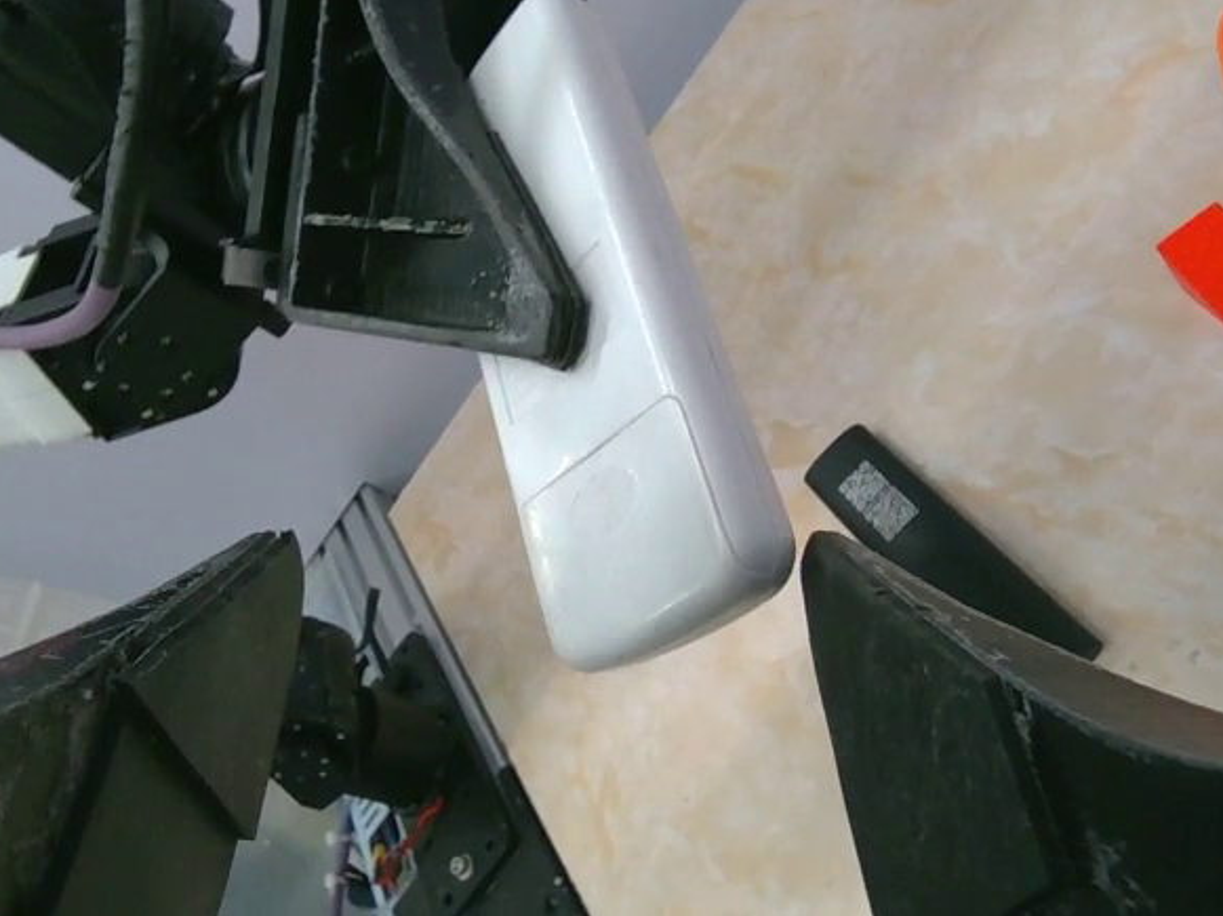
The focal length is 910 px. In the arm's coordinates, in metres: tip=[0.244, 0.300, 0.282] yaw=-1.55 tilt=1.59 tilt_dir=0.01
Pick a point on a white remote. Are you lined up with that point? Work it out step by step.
White remote: pixel (626, 399)
Where the gripper would land if lowered straight down: (615, 589)
Offset right in the image ≈ 0.017 m
Offset up in the image ≈ 0.025 m
Image right, in the arm's axes = (cos(yaw), sin(yaw)) = (cos(-1.55), sin(-1.55)) = (0.021, -1.000)
Image up, in the arm's axes = (-sin(yaw), cos(yaw)) = (1.000, 0.021)
Move = offset right × image right + offset up × image up = 0.017 × (0.021, -1.000) + 0.025 × (1.000, 0.021) = (0.025, -0.016) m
New position = tip + move = (0.244, 0.300) + (0.025, -0.016) = (0.269, 0.284) m
Distance to move = √(0.025² + (-0.016)²) = 0.030 m
Lined up (within 0.02 m)? 0.030 ≥ 0.02, so no
